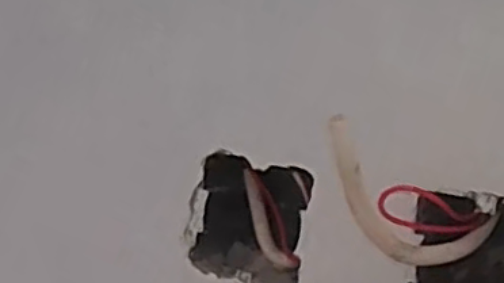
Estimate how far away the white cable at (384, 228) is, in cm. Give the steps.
Edge pixels: (327, 124), (493, 230)
Real size ≈ 8.5 cm
Apparent size = √((493 - 327)² + (230 - 124)²) = 197 px
Focal length ≈ 800 px
Depth = focal length × real size / apparent size = 800 × 8.5 / 197 = 34.5 cm
